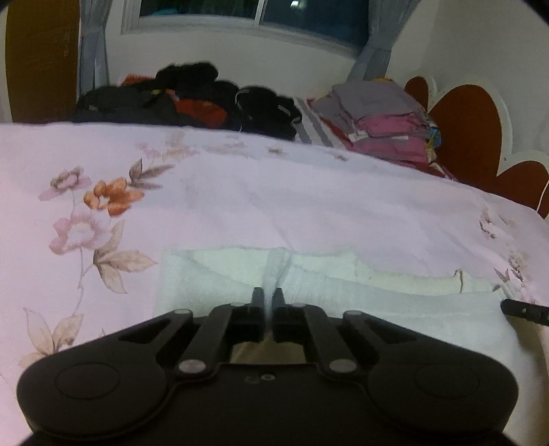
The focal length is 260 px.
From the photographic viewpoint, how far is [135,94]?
2.502ft

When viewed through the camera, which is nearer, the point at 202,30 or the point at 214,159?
the point at 214,159

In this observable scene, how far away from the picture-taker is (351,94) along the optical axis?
1.279 meters

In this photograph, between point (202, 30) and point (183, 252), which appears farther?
point (202, 30)

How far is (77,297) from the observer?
0.445 feet

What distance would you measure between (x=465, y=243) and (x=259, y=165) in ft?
1.000

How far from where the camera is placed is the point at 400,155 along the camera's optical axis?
107.5 cm

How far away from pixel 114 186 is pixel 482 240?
509 millimetres

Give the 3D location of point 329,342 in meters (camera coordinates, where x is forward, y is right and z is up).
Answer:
(0.075, 0.019, -0.035)

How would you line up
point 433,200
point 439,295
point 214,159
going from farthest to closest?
point 433,200 > point 214,159 > point 439,295

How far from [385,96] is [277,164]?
1.290m

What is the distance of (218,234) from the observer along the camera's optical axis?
0.202 metres

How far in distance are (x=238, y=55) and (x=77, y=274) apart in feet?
5.490

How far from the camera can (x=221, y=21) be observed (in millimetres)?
1175

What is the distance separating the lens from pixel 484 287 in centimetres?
22.4

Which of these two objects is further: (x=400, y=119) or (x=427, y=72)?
(x=427, y=72)

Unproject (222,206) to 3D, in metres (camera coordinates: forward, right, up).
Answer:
(0.225, -0.041, 0.023)

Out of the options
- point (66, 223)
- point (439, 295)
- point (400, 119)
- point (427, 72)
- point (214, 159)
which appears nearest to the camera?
point (66, 223)

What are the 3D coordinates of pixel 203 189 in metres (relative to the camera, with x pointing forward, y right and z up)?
(0.235, -0.062, 0.041)

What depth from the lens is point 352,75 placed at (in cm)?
146.5

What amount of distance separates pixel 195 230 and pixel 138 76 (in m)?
1.352

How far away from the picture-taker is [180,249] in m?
0.183

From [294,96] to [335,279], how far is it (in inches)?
66.54
